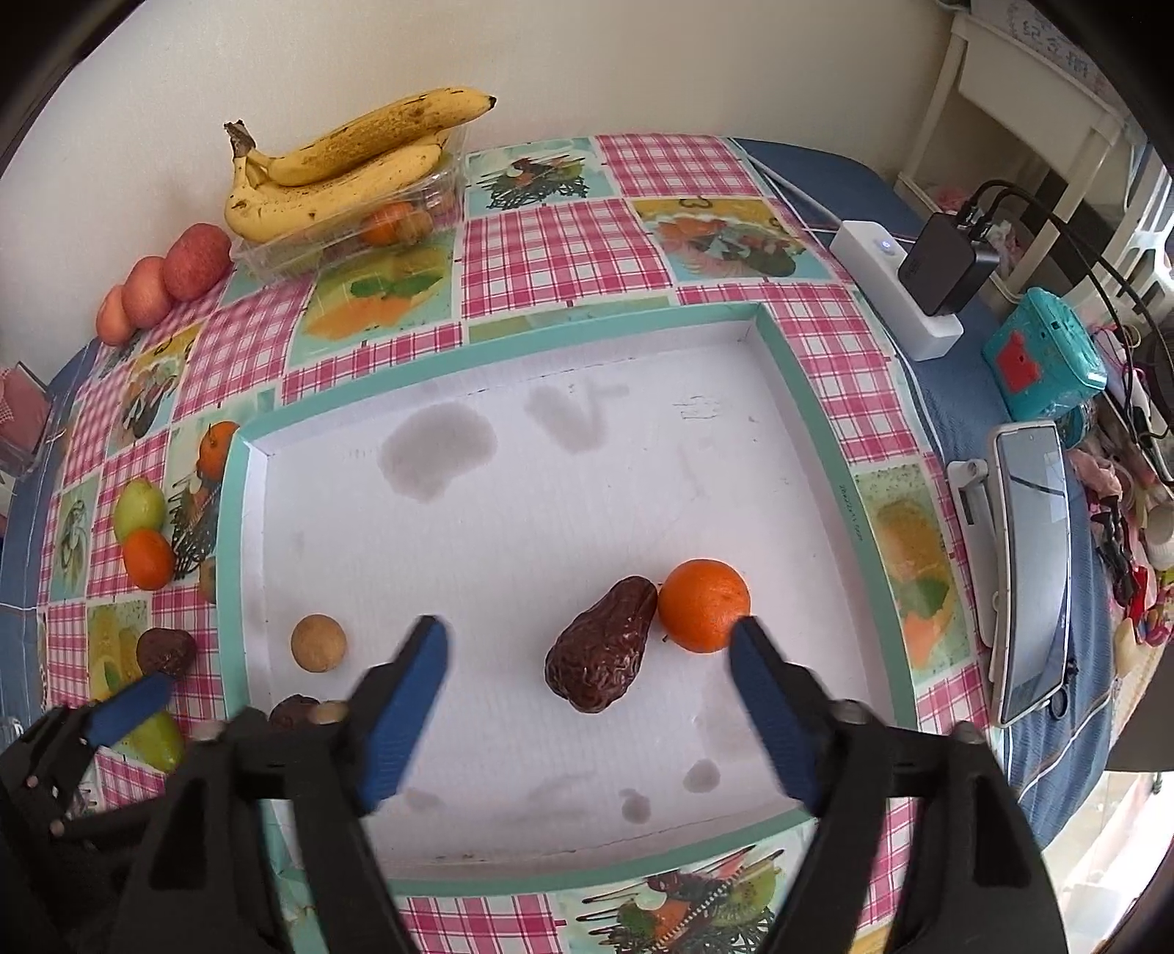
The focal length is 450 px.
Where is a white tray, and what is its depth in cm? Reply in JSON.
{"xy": [601, 452], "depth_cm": 21.0}
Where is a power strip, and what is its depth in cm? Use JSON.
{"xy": [866, 249], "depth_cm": 23.7}
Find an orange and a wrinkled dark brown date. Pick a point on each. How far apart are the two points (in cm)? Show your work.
Orange: at (703, 601), depth ≈ 15.7 cm
Wrinkled dark brown date: at (593, 664), depth ≈ 14.9 cm
Gap in the image plane ≈ 4.5 cm
Depth gap = 15.7 − 14.9 = 0.8 cm
Distance = √(gap in the image plane² + depth gap²) = √(4.5² + 0.8²) = 4.6 cm
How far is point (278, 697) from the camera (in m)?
0.172
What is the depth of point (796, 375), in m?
0.194
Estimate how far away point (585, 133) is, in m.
0.327
